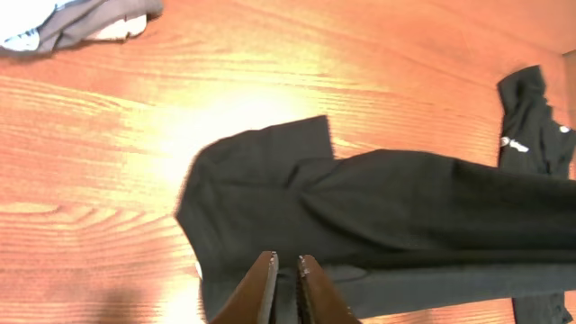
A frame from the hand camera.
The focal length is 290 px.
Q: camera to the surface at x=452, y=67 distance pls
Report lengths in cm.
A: In this image, the depth of the surface at x=452, y=67 is roughly 67.8 centimetres.
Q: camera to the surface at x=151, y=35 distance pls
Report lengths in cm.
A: In this image, the depth of the surface at x=151, y=35 is roughly 44.9 centimetres.
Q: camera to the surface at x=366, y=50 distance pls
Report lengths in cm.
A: In this image, the depth of the surface at x=366, y=50 is roughly 59.4 centimetres.
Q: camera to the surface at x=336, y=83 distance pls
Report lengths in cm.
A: In this image, the depth of the surface at x=336, y=83 is roughly 55.9 centimetres.
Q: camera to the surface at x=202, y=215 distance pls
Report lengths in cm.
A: In this image, the depth of the surface at x=202, y=215 is roughly 43.7 centimetres.
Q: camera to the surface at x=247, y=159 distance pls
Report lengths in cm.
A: In this image, the depth of the surface at x=247, y=159 is roughly 47.2 centimetres.
